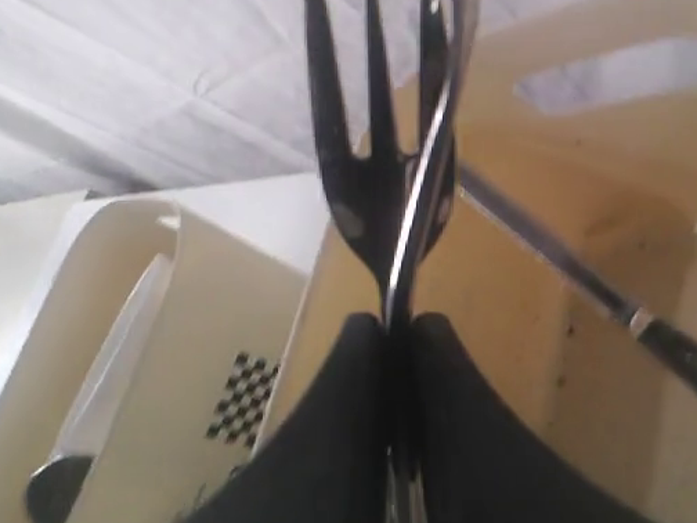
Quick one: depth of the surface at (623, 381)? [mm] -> ~324 mm
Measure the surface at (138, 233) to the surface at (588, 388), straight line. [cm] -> ~31.0 cm
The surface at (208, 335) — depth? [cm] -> ~38.9 cm
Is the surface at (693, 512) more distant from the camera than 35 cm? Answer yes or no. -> no
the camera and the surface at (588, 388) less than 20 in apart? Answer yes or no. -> yes
